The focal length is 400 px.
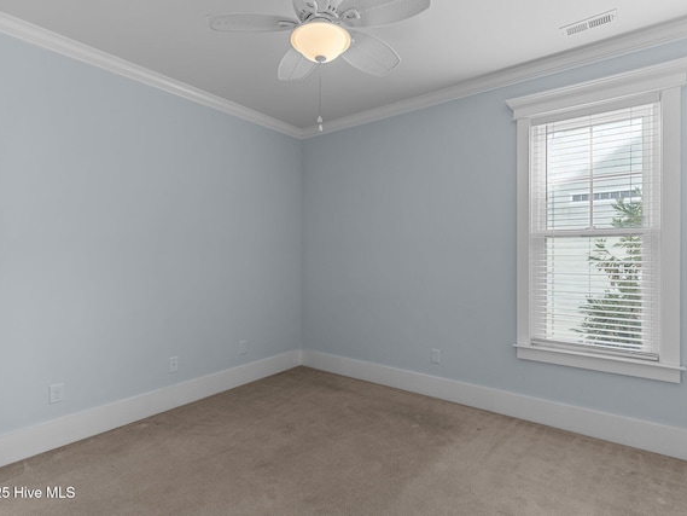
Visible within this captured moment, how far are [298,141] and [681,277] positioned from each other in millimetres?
3826

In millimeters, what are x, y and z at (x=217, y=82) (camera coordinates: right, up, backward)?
(-1081, 1508, -3503)

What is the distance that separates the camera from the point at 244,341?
13.7 ft

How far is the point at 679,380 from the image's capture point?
2586 mm

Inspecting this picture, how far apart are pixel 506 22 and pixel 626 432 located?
9.40 feet

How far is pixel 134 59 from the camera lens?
311 centimetres

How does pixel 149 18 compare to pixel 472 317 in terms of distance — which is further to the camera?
pixel 472 317

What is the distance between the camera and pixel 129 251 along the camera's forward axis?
3263 millimetres

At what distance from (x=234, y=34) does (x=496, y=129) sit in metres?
2.15

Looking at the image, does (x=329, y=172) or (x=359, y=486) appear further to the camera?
(x=329, y=172)

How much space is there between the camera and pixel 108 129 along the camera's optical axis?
312 cm

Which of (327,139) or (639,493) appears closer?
(639,493)

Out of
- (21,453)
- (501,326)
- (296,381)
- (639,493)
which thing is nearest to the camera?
(639,493)

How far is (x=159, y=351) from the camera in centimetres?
347

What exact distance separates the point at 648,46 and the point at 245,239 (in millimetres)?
3646

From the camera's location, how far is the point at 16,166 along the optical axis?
266 centimetres

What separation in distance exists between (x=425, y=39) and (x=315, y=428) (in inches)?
115

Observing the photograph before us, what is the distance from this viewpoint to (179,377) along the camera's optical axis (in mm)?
3613

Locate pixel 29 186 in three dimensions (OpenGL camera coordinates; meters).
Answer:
(-2.08, 0.47, -2.72)

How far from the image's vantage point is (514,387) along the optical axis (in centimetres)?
328

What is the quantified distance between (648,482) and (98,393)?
3.70 meters

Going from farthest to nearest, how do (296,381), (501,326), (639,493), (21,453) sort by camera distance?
(296,381) → (501,326) → (21,453) → (639,493)

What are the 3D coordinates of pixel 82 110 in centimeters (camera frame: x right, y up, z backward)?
(-189, 107, -297)
